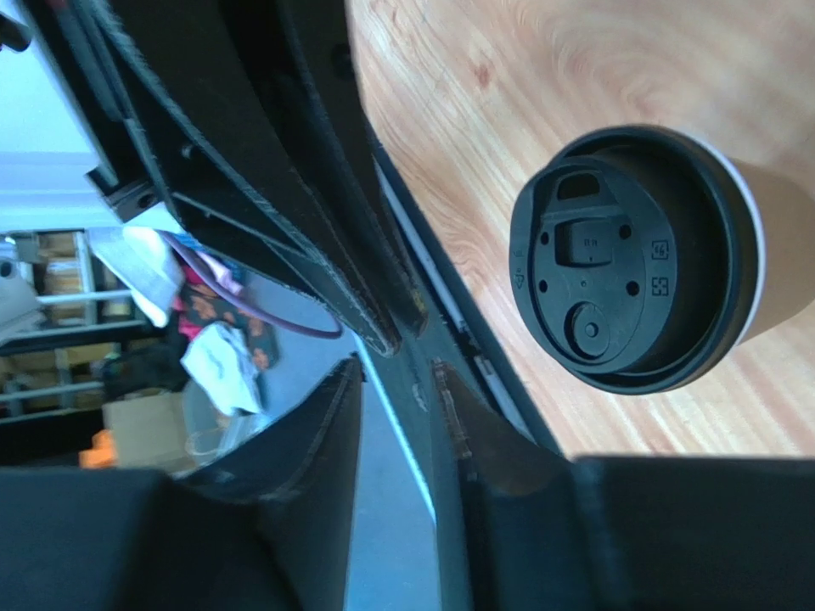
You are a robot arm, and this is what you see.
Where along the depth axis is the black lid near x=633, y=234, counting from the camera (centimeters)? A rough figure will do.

16

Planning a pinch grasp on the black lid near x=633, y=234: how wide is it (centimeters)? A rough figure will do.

8

